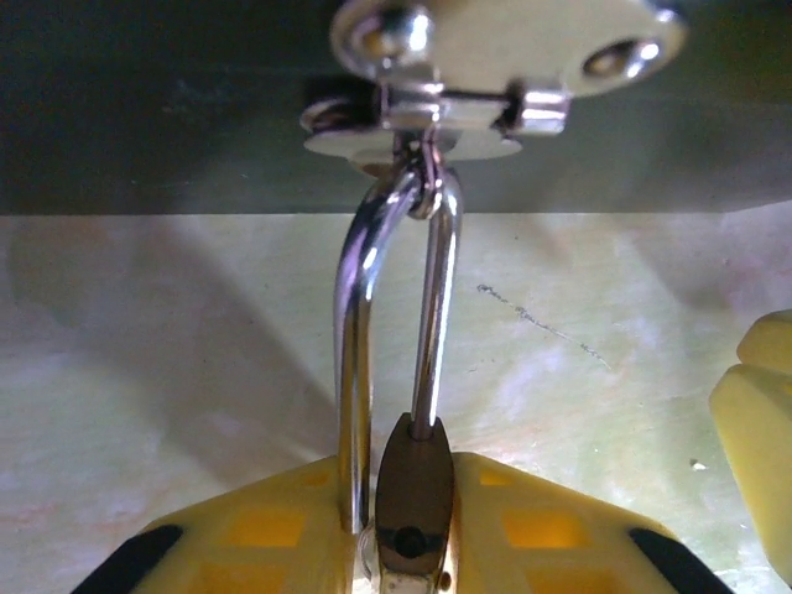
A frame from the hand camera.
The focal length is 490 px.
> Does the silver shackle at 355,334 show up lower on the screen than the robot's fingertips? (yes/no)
No.
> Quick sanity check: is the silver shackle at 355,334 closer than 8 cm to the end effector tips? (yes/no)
Yes
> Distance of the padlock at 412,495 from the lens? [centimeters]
7.8 cm from the camera.
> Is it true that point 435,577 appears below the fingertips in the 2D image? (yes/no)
Yes.
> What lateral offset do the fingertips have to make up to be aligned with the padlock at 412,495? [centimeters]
Should be 0.2 cm right.
